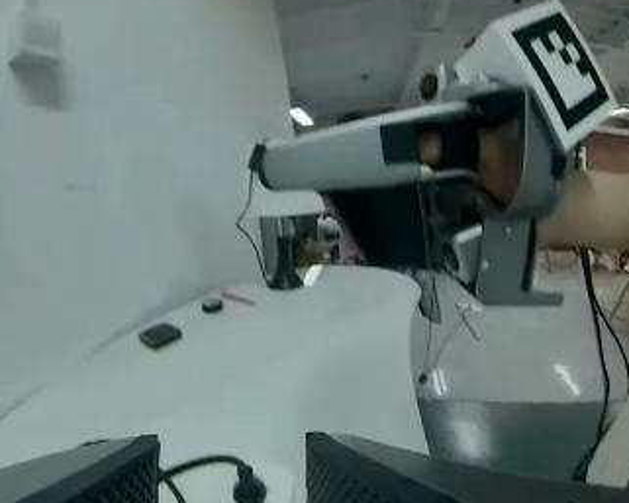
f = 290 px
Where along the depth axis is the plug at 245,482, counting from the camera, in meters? 0.197 meters.
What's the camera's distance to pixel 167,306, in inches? 26.1 inches.
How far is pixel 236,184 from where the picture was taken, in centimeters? 110.6 centimeters.
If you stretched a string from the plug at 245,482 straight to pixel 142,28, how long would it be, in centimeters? 93.7 centimeters.
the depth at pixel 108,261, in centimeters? 48.7 centimeters.
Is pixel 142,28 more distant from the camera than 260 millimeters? Yes.
